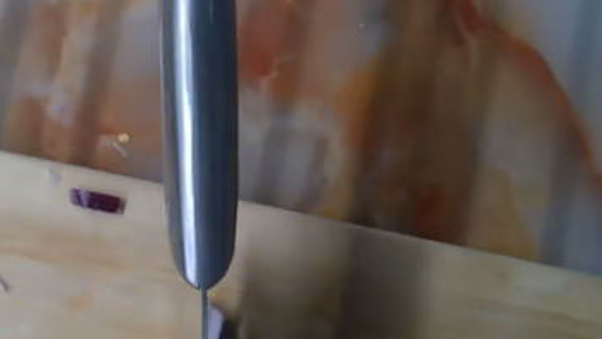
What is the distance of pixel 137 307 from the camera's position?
0.292 m

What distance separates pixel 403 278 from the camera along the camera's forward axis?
30.4cm

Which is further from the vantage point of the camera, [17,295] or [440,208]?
[440,208]

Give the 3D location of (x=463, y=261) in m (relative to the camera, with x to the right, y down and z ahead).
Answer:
(0.063, 0.036, 0.307)

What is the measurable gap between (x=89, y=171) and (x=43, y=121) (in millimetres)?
36

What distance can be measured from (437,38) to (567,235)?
9.7 centimetres

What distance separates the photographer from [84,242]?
0.292m

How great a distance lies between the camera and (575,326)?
0.308 meters

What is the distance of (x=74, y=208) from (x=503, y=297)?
0.170 metres

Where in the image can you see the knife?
[200, 89]

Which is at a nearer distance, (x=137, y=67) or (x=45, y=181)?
(x=45, y=181)

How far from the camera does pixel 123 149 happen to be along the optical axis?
0.316 meters

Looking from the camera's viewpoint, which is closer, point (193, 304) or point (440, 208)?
point (193, 304)

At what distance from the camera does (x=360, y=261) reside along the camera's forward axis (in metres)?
0.303

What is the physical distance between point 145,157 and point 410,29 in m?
0.123

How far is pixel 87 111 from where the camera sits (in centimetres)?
31.6

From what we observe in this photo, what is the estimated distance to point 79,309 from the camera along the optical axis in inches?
11.38

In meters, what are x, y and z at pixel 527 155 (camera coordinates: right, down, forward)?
(0.093, -0.005, 0.332)
